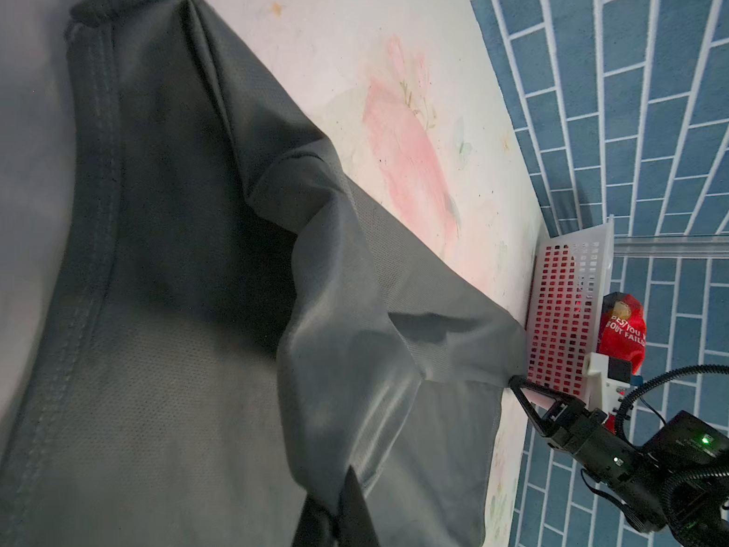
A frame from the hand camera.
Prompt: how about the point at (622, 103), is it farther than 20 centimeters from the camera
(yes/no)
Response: Yes.

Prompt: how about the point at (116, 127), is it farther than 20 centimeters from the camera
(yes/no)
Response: No.

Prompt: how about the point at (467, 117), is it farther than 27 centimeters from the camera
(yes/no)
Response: Yes.

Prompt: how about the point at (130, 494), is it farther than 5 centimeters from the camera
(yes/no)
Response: Yes.

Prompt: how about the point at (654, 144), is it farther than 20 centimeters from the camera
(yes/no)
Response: Yes.

